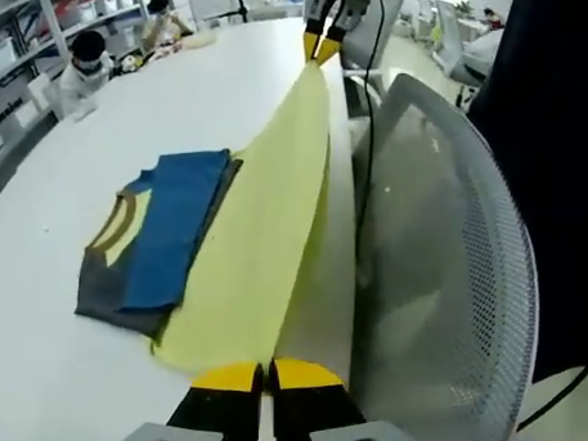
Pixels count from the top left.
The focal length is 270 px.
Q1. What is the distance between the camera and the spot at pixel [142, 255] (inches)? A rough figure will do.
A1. approximately 13 inches

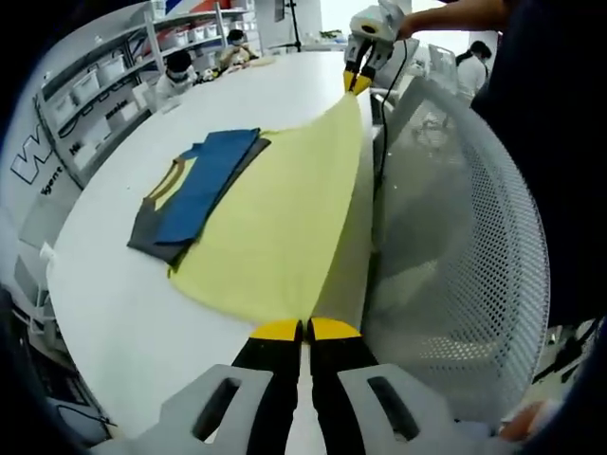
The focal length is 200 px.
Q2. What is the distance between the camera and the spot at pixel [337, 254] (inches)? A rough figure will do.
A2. approximately 9 inches

